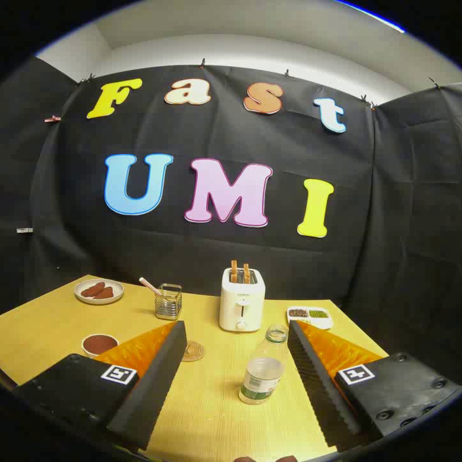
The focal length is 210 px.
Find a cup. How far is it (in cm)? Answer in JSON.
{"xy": [100, 344], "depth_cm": 28.9}
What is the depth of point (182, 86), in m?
0.778
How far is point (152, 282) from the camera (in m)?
0.856
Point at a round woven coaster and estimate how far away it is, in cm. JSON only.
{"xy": [192, 351], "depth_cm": 42.9}
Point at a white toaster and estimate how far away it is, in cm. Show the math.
Pixel: (242, 298)
Opposite edges: (220, 298), (263, 301)
Size in the image = √((263 - 220)² + (301 - 298)²) = 43 px
True size ≈ 11.4 cm
Depth = focal length × true size / size in the image = 210 × 11.4 / 43 = 55.7 cm
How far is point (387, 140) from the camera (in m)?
0.837
